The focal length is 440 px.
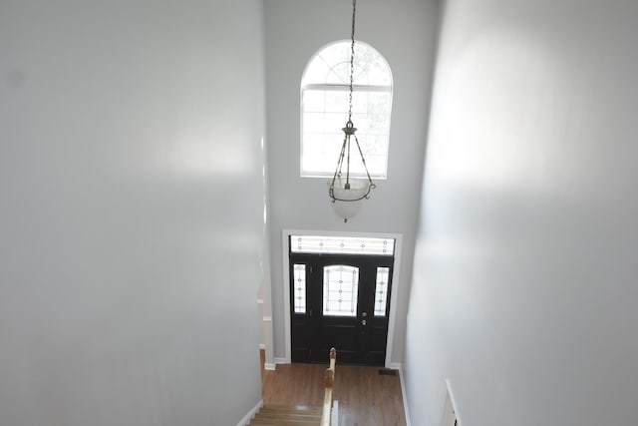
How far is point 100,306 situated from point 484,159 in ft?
9.16

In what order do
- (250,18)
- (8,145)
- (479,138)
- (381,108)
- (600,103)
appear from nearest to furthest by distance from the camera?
(8,145) → (600,103) → (479,138) → (250,18) → (381,108)

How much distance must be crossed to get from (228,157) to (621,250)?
316 centimetres

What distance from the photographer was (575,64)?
2059mm

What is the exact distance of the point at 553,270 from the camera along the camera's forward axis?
219 centimetres

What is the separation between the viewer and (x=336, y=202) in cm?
590

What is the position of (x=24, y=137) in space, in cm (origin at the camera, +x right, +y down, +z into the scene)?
(-103, -26, 152)

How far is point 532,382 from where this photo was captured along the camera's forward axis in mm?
2383

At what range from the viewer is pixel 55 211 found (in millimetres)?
1689

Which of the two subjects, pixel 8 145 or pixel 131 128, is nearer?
pixel 8 145

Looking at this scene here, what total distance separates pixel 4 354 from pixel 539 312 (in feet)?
7.90

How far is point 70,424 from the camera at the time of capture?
6.05 feet

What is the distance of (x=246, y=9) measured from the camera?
458 centimetres

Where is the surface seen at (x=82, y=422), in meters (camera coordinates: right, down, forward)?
(-1.05, 0.93, 1.93)

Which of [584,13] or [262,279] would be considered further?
[262,279]

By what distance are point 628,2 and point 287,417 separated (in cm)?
541

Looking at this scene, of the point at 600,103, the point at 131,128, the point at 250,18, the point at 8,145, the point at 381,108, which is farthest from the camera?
the point at 381,108

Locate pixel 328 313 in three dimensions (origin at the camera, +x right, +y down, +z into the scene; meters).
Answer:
(0.16, 1.70, 7.36)

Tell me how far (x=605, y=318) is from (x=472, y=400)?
1.94 m

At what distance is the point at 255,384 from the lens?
5.63 meters

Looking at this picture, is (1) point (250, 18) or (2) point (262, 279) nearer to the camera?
(1) point (250, 18)

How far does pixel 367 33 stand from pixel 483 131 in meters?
2.91

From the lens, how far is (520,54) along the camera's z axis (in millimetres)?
2703
